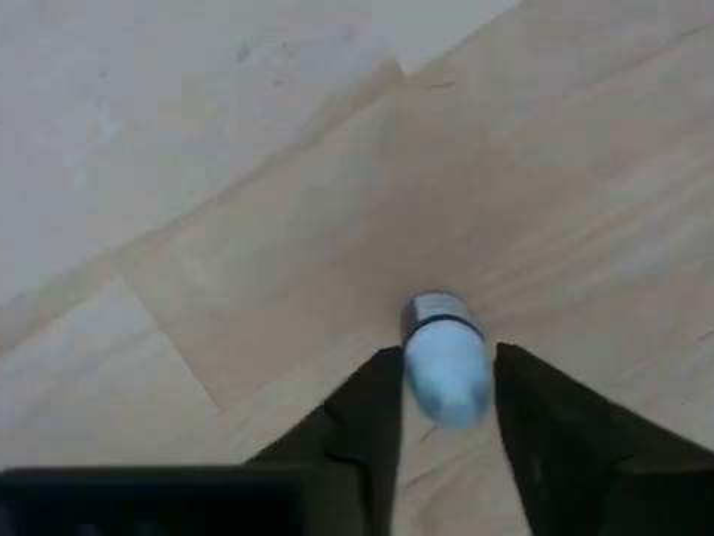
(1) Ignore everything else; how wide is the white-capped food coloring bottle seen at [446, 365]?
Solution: 16 mm
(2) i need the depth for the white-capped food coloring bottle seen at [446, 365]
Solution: The white-capped food coloring bottle seen at [446, 365] sits about 90 mm away.
